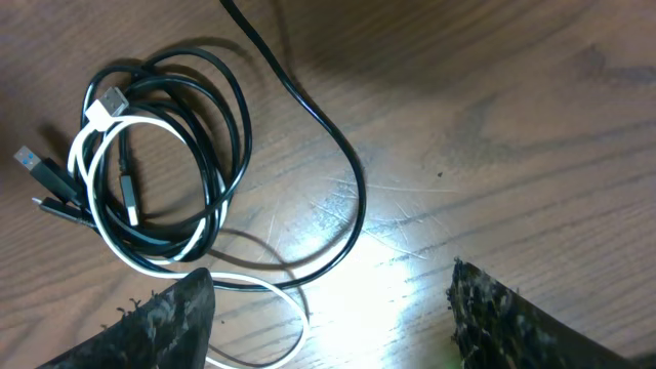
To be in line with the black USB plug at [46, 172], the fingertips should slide seventeen centimetres left.
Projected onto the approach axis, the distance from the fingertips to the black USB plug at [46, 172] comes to eleven centimetres.
